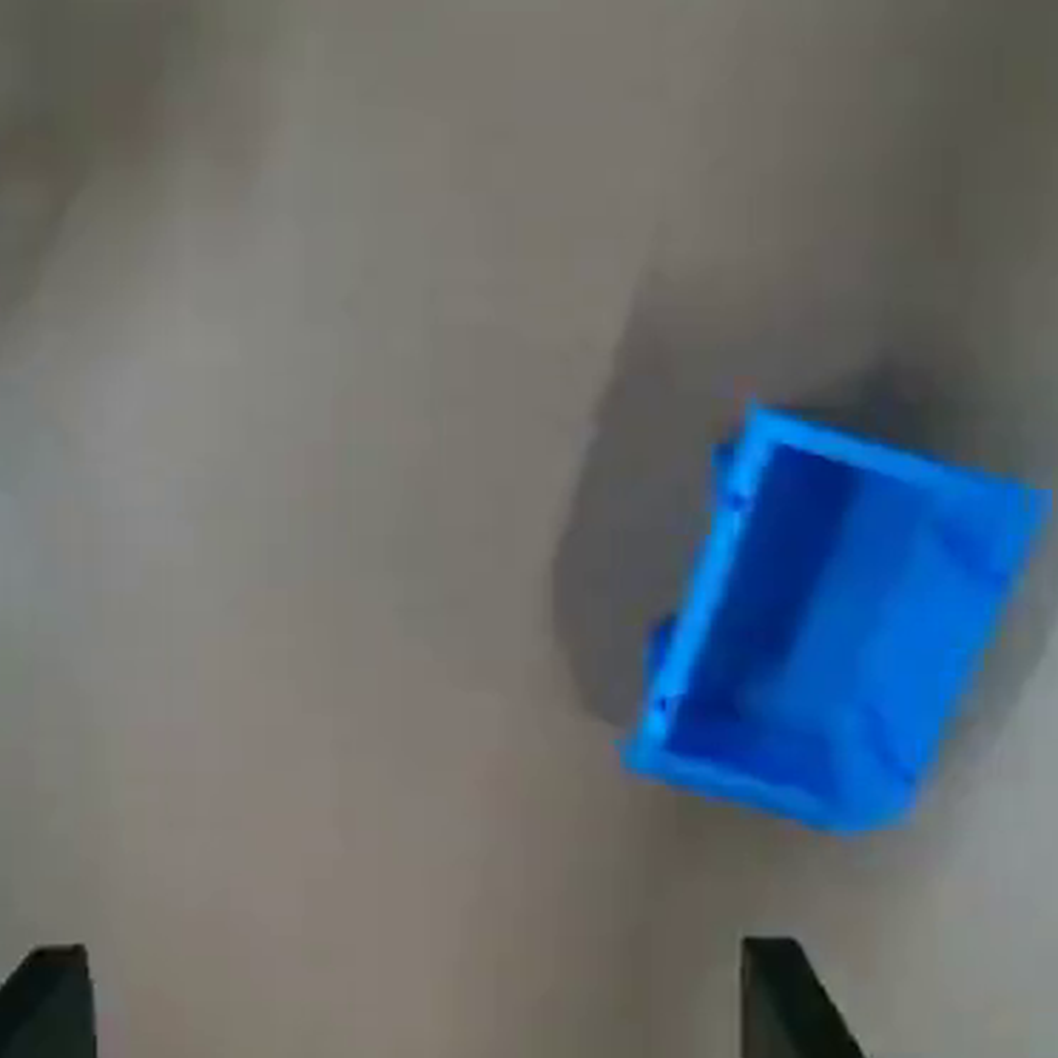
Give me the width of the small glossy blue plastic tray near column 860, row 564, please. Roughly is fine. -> ~11 centimeters.
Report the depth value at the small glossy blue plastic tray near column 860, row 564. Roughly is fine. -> ~49 centimeters.
